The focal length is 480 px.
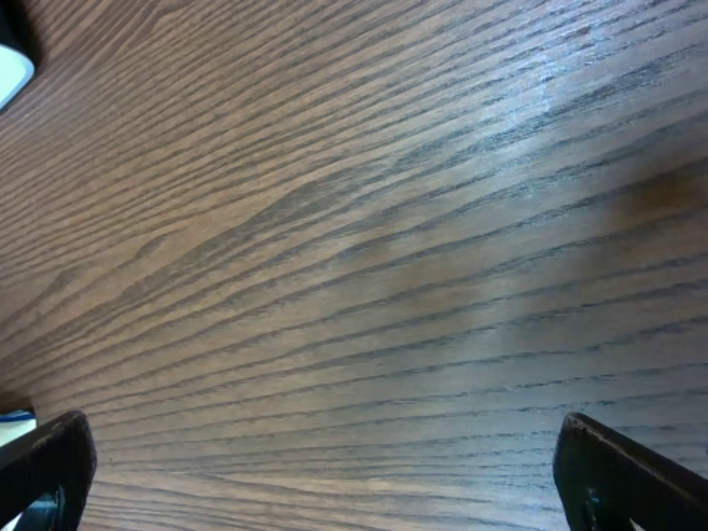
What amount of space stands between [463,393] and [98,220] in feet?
0.612

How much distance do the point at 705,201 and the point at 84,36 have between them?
240 mm

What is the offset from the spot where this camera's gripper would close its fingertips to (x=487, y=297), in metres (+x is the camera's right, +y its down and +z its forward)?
(0.049, -0.024, 0.062)

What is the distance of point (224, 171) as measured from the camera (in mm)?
189

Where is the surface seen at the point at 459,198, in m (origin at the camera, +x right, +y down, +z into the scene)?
(0.033, -0.021, 0.153)

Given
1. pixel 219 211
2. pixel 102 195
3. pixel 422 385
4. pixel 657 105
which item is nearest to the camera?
pixel 657 105

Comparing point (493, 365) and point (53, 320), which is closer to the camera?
point (493, 365)

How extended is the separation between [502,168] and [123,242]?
0.572 feet

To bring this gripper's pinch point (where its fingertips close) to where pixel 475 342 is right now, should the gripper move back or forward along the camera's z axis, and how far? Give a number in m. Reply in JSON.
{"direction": "forward", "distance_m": 0.067}

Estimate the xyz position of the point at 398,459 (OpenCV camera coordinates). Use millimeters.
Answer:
(17, 74, 185)

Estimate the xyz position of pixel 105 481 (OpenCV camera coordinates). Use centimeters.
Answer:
(-15.0, 13.0, 27.7)

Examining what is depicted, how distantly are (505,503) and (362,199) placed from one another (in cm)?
11.7

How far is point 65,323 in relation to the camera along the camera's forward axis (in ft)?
0.848

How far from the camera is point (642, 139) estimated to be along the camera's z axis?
13.0 cm

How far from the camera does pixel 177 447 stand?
0.240 m

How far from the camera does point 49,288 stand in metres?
0.257

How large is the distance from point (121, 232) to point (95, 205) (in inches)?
0.82

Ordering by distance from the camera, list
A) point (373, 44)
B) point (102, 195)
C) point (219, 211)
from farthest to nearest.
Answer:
point (102, 195), point (219, 211), point (373, 44)

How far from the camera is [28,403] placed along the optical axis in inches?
11.65

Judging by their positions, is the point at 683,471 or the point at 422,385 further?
the point at 422,385

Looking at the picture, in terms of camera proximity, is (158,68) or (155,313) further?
(155,313)

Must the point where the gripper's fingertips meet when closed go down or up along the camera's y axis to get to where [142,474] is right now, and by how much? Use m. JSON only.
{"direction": "down", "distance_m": 0.082}

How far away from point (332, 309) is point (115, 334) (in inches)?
5.18

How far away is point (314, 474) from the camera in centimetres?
20.4

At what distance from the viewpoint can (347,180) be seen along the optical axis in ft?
0.549

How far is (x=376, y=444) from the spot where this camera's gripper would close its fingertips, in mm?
100

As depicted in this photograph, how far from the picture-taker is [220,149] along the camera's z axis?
0.614ft
